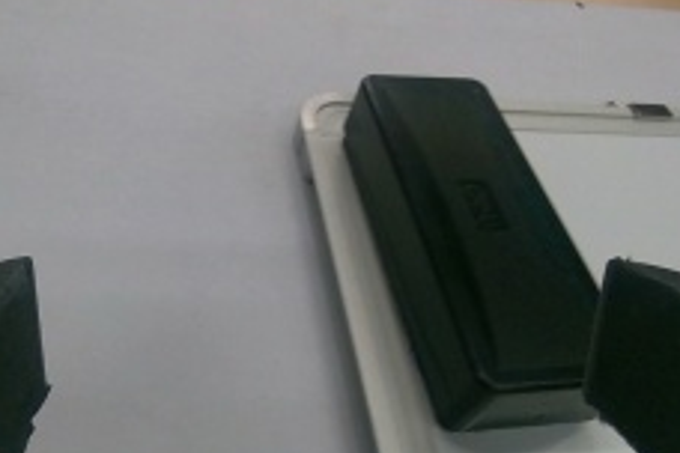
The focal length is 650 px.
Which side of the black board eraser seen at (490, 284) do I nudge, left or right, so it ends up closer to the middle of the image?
Right.
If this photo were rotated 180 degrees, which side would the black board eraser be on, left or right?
Left.
